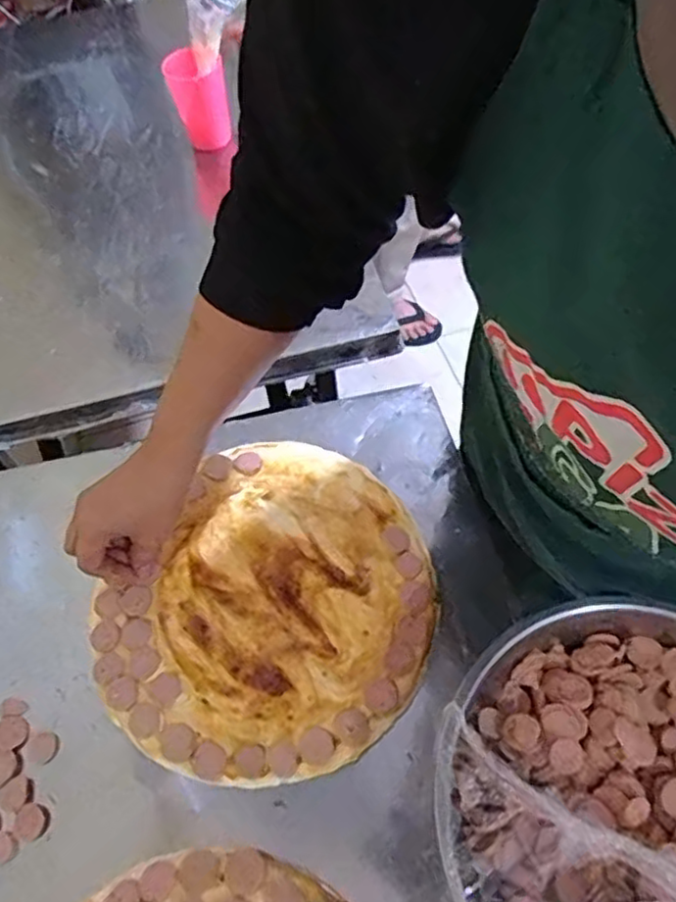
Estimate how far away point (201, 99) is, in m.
0.889
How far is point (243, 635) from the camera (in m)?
0.537
